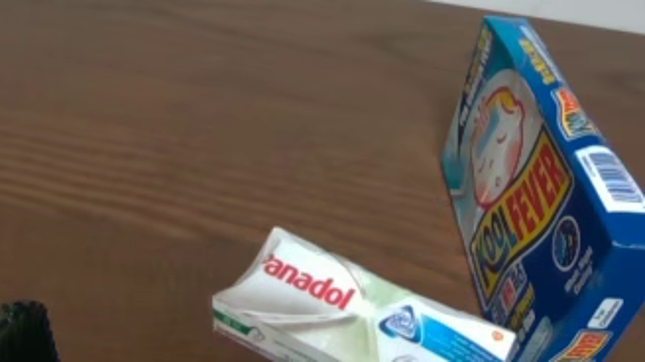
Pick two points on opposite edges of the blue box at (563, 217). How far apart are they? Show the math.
Real span ≈ 16.5 cm
Endpoints: (506, 17), (603, 356)
Span in the image = √((603 − 506)² + (356 − 17)²) = 353 px
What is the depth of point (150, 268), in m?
0.312
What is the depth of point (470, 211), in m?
0.337
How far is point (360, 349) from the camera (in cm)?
25.3
